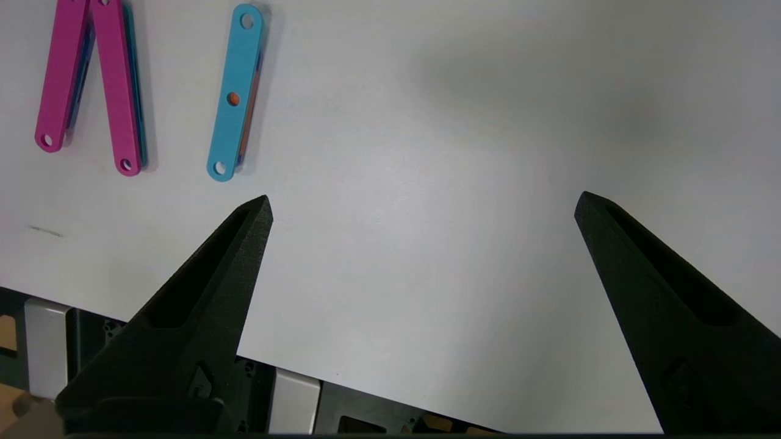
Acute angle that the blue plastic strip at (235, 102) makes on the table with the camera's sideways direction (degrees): 71 deg
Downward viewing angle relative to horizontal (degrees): 69 deg
